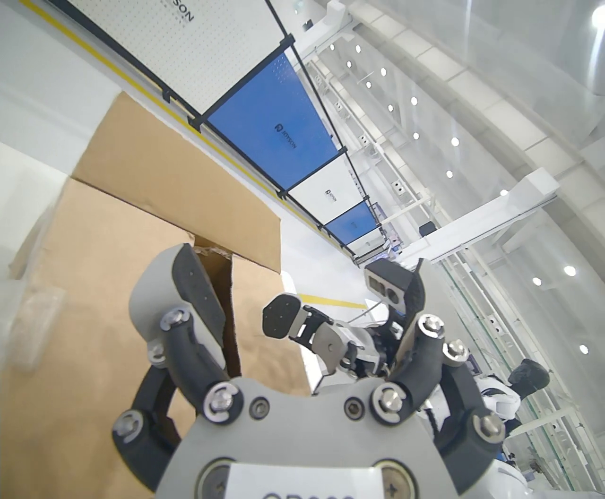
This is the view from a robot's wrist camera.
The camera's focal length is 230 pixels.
Depth reading at the surface at 202,140? -> About 2.05 m from the camera.
Camera-to-surface at 336,163 range? -> Roughly 3.10 m.
I'm trying to tell which is farther from the camera, the surface at 360,163 or the surface at 261,156. -> The more distant is the surface at 360,163.
Which of the surface at 315,337 and the surface at 498,96 is at the front, depth-wise? -> I'd say the surface at 315,337.
Looking at this photo, what's the depth of the surface at 533,271? -> It's 7.19 m away.
If you stretched a string from the surface at 336,163 straight to the surface at 533,271, how long would it be? -> Estimated: 8.52 m.
What distance is there between the surface at 498,96 and the surface at 360,163? -> About 4.81 m apart.
